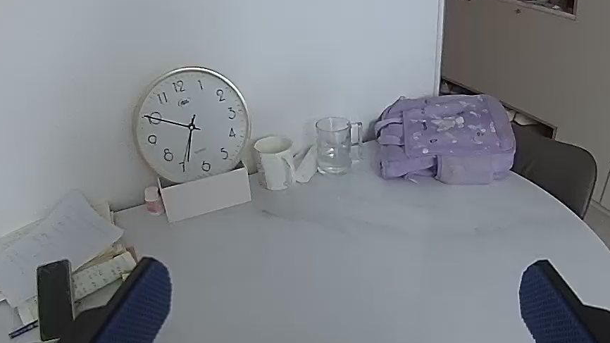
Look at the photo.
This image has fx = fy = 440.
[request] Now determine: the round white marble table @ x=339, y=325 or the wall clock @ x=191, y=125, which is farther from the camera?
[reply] the wall clock
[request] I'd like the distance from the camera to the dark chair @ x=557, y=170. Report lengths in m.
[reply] 0.977 m
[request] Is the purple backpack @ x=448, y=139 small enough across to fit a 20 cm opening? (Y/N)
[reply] N
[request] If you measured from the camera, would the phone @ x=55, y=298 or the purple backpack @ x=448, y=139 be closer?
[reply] the phone
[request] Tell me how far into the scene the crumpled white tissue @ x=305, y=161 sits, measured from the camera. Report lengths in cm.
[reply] 102.3 cm
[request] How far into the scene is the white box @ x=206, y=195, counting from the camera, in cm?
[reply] 88.2 cm
